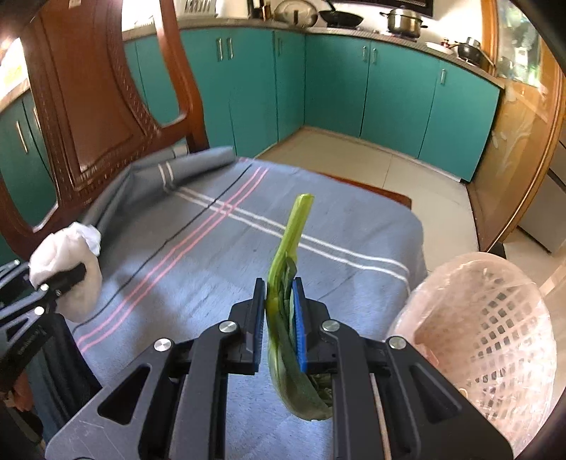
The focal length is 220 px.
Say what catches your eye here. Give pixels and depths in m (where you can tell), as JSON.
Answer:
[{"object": "green vegetable stalk", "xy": [288, 248], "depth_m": 0.118}, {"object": "lined basket", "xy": [495, 339]}]

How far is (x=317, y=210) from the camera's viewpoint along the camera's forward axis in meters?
0.270

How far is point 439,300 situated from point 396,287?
0.161 feet

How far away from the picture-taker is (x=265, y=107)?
1024 mm

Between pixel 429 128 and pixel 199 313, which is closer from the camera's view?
pixel 199 313

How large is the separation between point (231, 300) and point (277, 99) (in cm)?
119.4

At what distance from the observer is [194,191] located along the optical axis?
322mm

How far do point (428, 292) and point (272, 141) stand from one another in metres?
1.245

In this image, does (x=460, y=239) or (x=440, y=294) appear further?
(x=460, y=239)

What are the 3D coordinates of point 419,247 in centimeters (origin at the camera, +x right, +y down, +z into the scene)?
(16.9, 2.2, 22.6)

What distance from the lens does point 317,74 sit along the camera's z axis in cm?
115.4

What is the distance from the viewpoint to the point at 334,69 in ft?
3.512

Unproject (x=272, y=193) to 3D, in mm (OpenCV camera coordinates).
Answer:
(-11, -51, 301)

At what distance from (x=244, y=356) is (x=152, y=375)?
3.3 cm

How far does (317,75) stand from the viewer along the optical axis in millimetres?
1159

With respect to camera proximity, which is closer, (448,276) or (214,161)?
(448,276)

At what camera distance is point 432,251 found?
753 mm

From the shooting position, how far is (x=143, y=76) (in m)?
0.432
